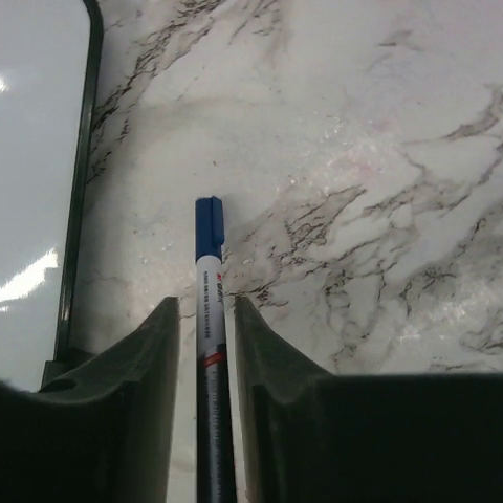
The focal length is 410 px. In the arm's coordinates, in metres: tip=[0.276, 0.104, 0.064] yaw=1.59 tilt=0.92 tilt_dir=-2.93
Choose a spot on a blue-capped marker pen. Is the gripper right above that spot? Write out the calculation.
Blue-capped marker pen: at (215, 484)
Going straight down, the gripper lands at: (207, 308)
Offset right in the image ~ 0.015 m
Offset up in the image ~ -0.039 m
Image right, in the arm's axes = (cos(yaw), sin(yaw)) = (cos(1.59), sin(1.59)) = (-0.019, 1.000)
Image up, in the arm's axes = (-sin(yaw), cos(yaw)) = (-1.000, -0.019)
Move = offset right * image right + offset up * image up = 0.015 * (-0.019, 1.000) + (-0.039) * (-1.000, -0.019) = (0.039, 0.016) m
Goal = tip + move = (0.276, 0.104) + (0.039, 0.016) = (0.315, 0.120) m
Distance to move = sqrt(0.039**2 + 0.016**2) = 0.042 m
Lined up (within 0.02 m)? 0.042 >= 0.02, so no
